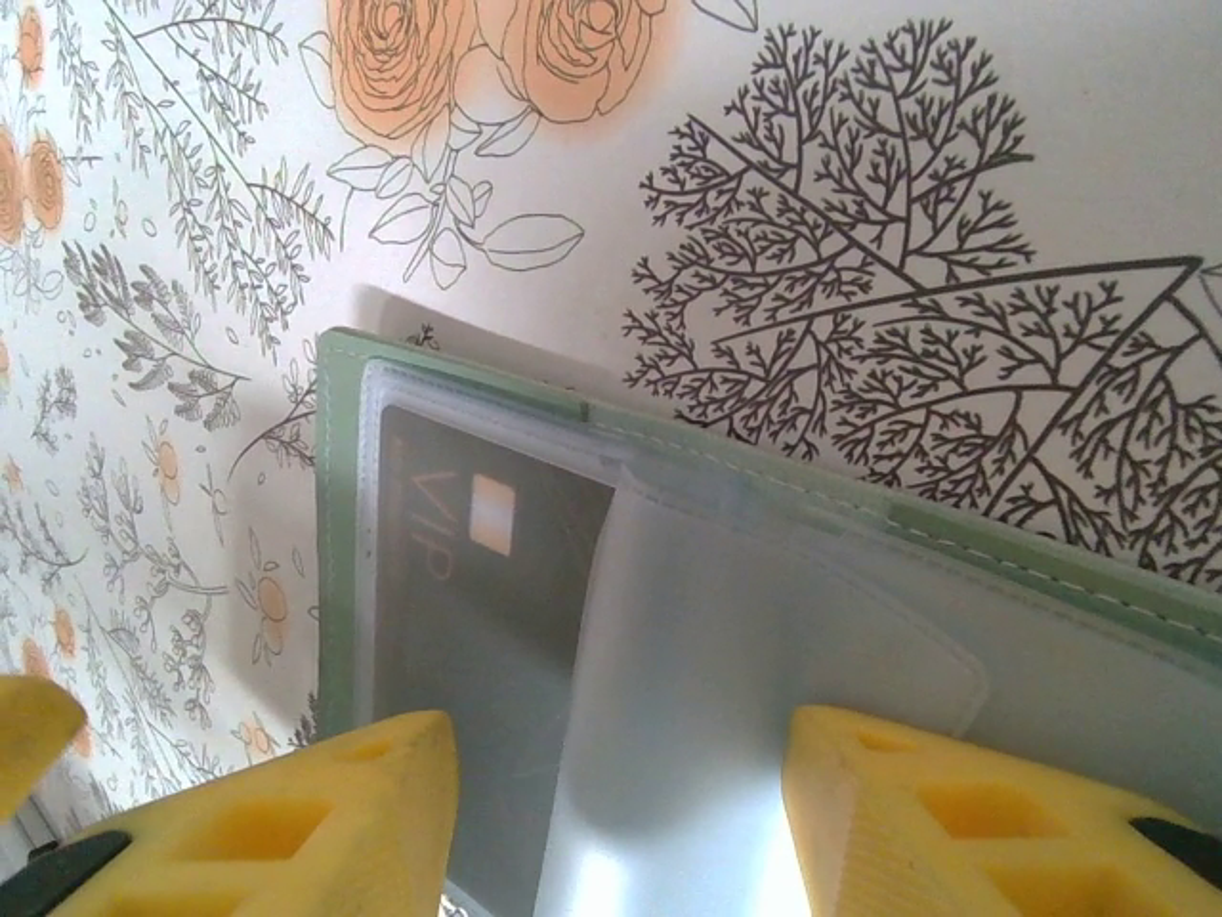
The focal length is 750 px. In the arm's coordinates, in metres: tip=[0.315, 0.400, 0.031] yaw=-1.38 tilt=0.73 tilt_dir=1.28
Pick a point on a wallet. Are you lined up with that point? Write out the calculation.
Wallet: at (621, 591)
Spot straight below the gripper: (669, 713)
Offset right in the picture ≈ -0.006 m
Offset up in the picture ≈ 0.016 m
Picture right, in the arm's axes = (cos(yaw), sin(yaw)) = (cos(-1.38), sin(-1.38)) = (0.190, -0.982)
Picture up, in the arm's axes = (-sin(yaw), cos(yaw)) = (0.982, 0.190)
Move = offset right × picture right + offset up × picture up = -0.006 × (0.190, -0.982) + 0.016 × (0.982, 0.190) = (0.015, 0.009) m
New position = tip + move = (0.315, 0.400) + (0.015, 0.009) = (0.330, 0.409) m
Length of the move = √(0.015² + 0.009²) = 0.017 m
Lined up (within 0.02 m)? 0.017 < 0.02, so yes
